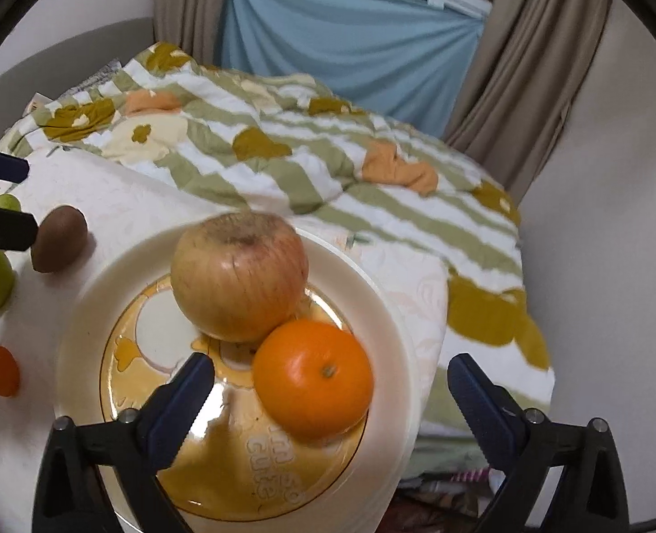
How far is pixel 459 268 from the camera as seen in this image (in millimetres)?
509

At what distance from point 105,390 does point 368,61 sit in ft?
4.677

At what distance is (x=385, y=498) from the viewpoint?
0.088 m

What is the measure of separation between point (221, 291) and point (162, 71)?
3.666 ft

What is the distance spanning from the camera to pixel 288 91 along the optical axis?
879 millimetres

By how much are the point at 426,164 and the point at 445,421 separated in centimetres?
64.7

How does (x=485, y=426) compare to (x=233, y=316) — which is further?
(x=233, y=316)

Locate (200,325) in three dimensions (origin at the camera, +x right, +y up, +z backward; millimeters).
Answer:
(-60, -27, -118)

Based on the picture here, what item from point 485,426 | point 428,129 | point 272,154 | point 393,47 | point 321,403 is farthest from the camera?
point 428,129

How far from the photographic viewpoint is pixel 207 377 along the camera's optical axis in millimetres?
98

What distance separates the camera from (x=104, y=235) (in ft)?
0.590

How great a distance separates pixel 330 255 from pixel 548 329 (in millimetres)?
711

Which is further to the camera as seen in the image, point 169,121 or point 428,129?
point 428,129

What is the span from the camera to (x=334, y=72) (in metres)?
1.118

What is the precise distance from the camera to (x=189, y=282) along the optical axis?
11.0 cm

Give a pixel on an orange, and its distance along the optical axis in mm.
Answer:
(313, 378), 106 mm

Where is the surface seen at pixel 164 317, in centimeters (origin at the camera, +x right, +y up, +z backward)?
(-10.2, -3.1, -14.9)

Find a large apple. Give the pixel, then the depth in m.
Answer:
[239, 277], 0.110 m

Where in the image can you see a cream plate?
(77, 353)

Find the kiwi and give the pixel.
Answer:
[59,245]

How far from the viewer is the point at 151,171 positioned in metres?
0.503
